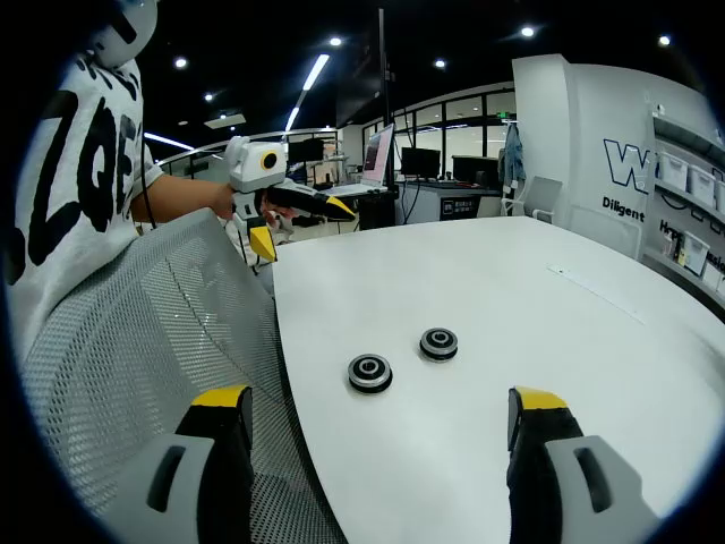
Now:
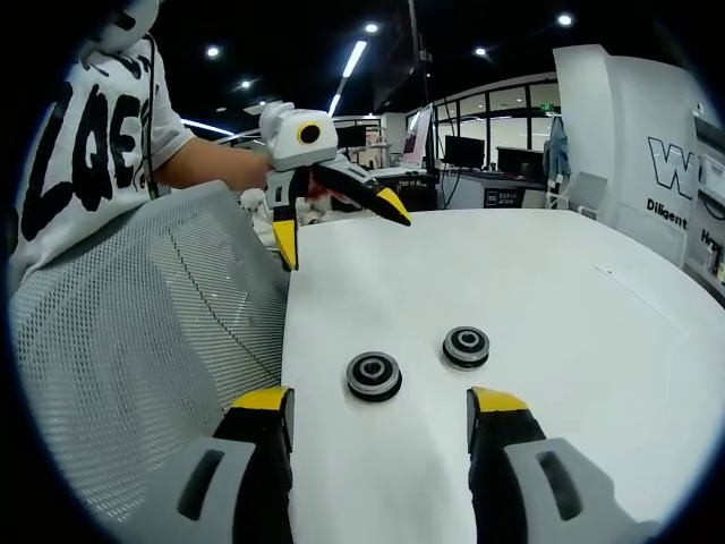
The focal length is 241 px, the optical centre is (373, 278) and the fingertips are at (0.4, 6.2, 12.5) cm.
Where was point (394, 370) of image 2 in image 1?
[386, 366]
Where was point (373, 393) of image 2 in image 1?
[371, 386]
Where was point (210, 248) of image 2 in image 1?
[203, 273]
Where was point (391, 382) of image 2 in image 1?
[384, 376]
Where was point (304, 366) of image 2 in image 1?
[305, 367]
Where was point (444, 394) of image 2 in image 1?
[427, 384]
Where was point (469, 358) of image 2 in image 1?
[442, 352]
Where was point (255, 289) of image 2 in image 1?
[244, 309]
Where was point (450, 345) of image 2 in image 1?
[425, 343]
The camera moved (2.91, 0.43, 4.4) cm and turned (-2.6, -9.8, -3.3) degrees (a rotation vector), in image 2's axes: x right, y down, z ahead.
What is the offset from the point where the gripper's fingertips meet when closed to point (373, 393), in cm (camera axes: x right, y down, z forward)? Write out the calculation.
In image 1: (371, 386)
Lens distortion: small
Corrected for the turn = (371, 386) rotated by (2.6, 9.8, 3.3) degrees = (406, 375)
Parallax in x = 406 - 373 = 33 px
Pixels from centre = 406 - 373 = 33 px
Depth = (focal length * move right - pixels from centre * move ahead) / parallax = (241 * 2.91 - 33 * 4.4) / 33 = (701.31 - 145.2) / 33 = 556.11 / 33 = 16.9 cm
Right of the camera ≈ 0.1 cm
Down from the camera ≈ 8.8 cm
Offset = (right, down, depth) - fingertips = (0.1, 8.8, 16.9) - (0.4, 6.2, 12.5) = (-0.3, 2.6, 4.4) cm
Between the fingers? no
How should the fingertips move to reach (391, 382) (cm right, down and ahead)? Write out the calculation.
In image 1: (384, 376)
Lens distortion: small
Corrected for the turn = (384, 376) rotated by (2.6, 9.8, 3.3) degrees = (420, 367)
Parallax in x = 420 - 391 = 29 px
Pixels from centre = 420 - 373 = 47 px
Depth = (focal length * move right - pixels from centre * move ahead) / parallax = (241 * 2.91 - 47 * 4.4) / 29 = (701.31 - 206.8) / 29 = 494.51 / 29 = 17.1 cm
Right of the camera ≈ 1.4 cm
Down from the camera ≈ 7.8 cm
Offset = (right, down, depth) - fingertips = (1.4, 7.8, 17.1) - (0.4, 6.2, 12.5) = (1.0, 1.6, 4.6) cm
Between the fingers? no
